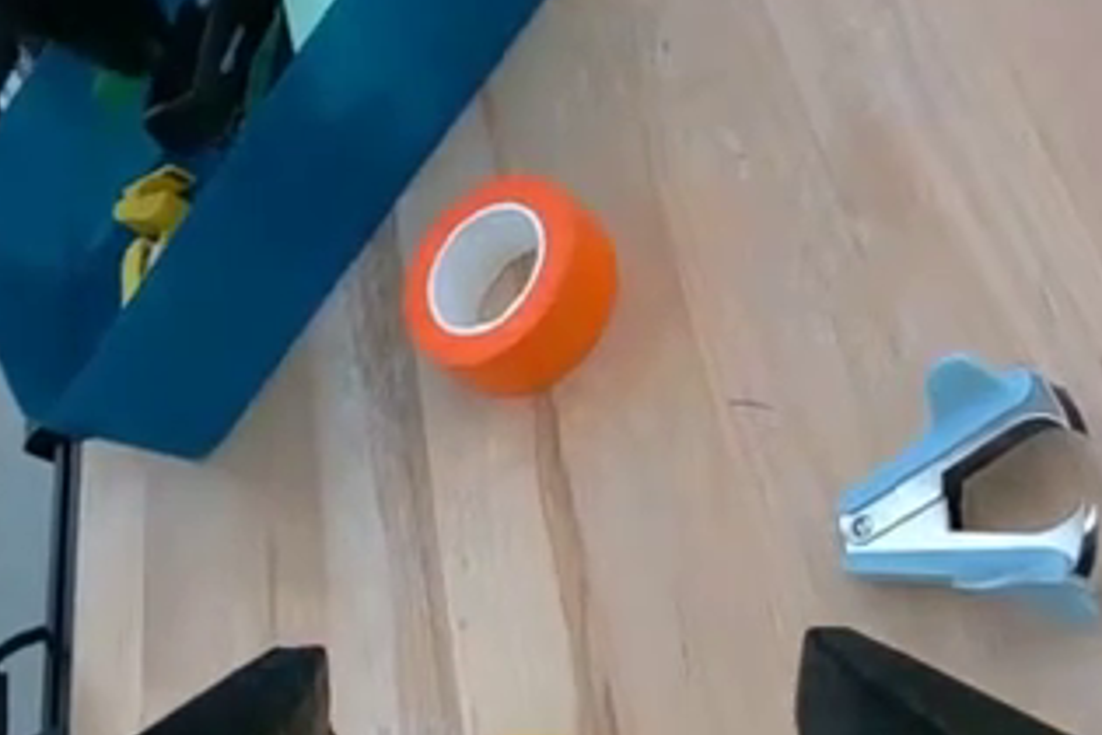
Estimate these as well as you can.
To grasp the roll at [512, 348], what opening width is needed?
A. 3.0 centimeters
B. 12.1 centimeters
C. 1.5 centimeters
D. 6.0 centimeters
D. 6.0 centimeters
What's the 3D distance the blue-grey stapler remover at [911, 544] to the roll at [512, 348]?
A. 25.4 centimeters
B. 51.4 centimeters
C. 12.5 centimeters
C. 12.5 centimeters
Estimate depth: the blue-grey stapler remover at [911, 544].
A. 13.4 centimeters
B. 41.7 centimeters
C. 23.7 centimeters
C. 23.7 centimeters
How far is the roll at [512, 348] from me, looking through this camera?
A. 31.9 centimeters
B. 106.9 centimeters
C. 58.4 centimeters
A. 31.9 centimeters
